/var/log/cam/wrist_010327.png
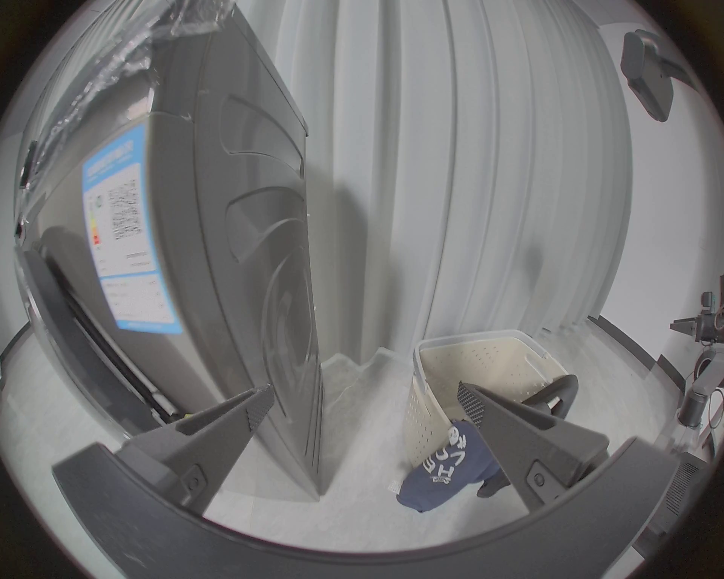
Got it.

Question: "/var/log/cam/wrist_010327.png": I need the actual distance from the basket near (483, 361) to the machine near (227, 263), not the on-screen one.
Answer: about 664 mm

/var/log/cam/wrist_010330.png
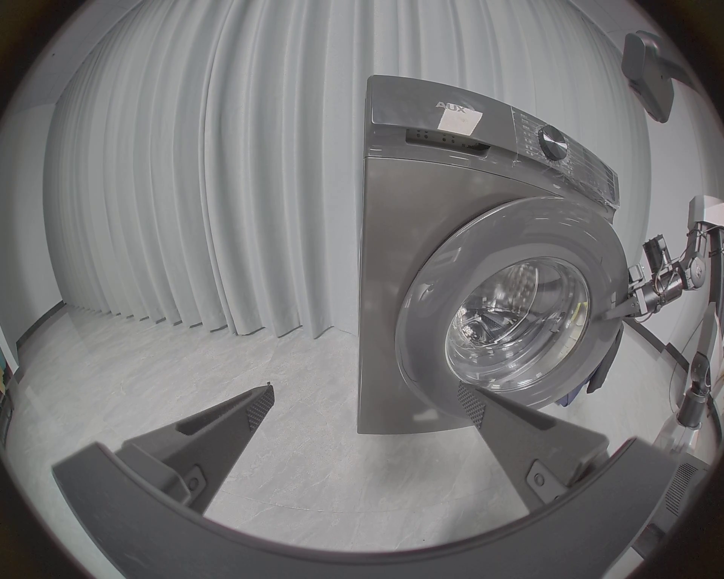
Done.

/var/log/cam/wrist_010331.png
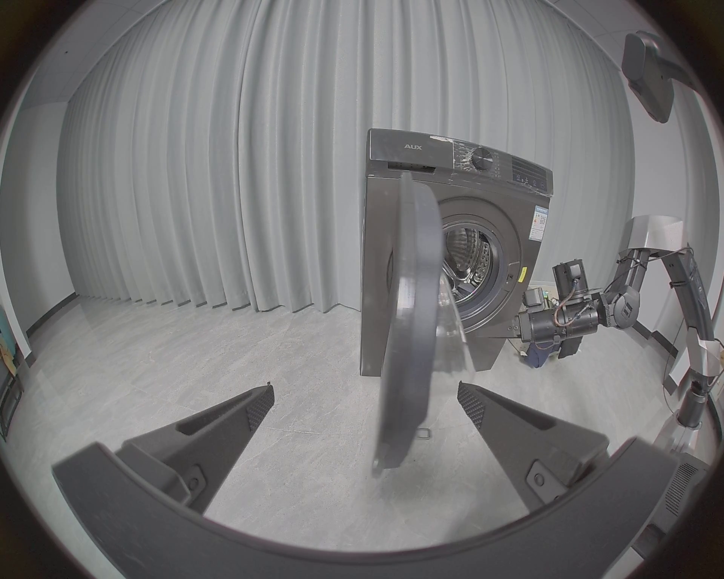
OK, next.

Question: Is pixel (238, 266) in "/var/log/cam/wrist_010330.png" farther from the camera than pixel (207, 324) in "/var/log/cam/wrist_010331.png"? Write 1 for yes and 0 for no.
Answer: 0

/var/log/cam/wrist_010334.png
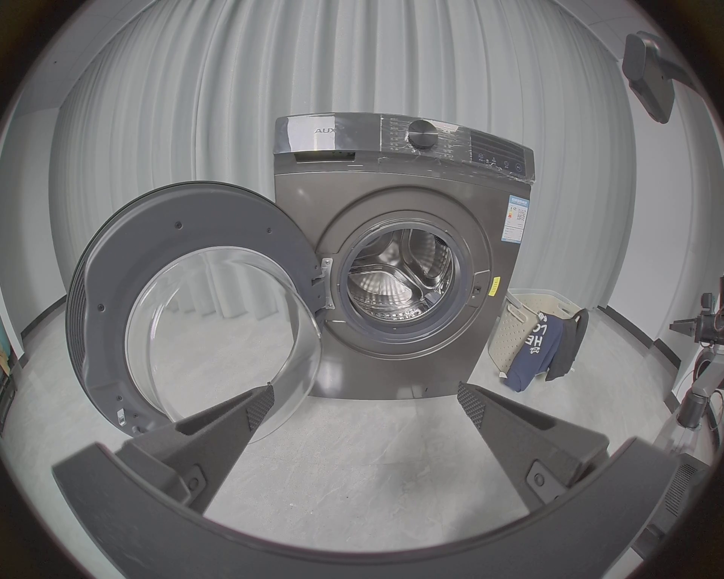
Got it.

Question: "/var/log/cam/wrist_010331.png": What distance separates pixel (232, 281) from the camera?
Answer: about 1080 mm

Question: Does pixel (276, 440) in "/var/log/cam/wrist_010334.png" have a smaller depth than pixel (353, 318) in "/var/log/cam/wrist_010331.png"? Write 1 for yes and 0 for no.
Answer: 1

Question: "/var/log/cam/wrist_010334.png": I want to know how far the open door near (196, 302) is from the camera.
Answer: about 1002 mm

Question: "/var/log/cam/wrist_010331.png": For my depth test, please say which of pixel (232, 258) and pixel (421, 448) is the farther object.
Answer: pixel (232, 258)

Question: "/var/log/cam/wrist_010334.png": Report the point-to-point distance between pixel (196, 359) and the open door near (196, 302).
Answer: about 425 mm

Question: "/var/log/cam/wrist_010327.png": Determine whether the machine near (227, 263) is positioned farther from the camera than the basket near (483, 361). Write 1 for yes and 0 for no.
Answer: 0

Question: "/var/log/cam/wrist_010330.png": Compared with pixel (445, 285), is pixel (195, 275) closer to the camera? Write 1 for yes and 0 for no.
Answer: 0

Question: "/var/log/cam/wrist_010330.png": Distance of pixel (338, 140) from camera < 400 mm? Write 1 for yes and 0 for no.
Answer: 0

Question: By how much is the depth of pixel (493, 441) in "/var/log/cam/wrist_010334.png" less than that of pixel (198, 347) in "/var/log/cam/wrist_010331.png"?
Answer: 765 mm

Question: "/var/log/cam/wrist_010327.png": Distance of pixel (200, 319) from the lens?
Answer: about 92 mm

